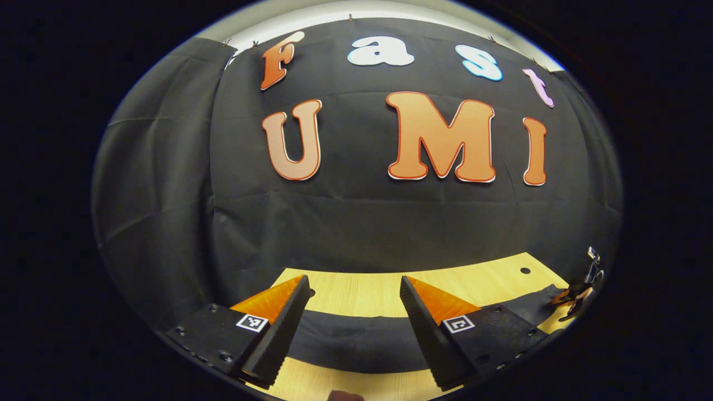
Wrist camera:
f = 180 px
* **the spot at (277, 200) distance from lens (cm):** 55
* **depth of the spot at (438, 143) (cm):** 45
* **range to the spot at (248, 121) (cm):** 47
* **camera-to-spot at (312, 75) distance (cm):** 43
